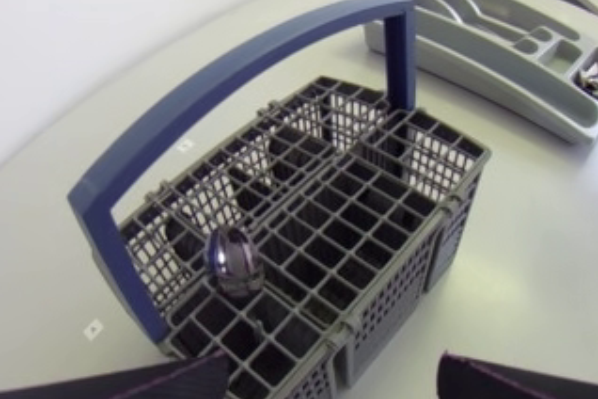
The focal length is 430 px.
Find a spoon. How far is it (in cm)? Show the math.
Pixel: (234, 258)
Endpoints: (209, 270), (259, 253)
Size in the image = √((259 − 209)² + (270 − 253)²) = 53 px
True size ≈ 2.6 cm
Distance = focal length × true size ÷ size in the image = 430 × 2.6 ÷ 53 = 21.1 cm
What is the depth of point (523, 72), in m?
0.479
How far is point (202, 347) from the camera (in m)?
0.198
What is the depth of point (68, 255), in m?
0.379
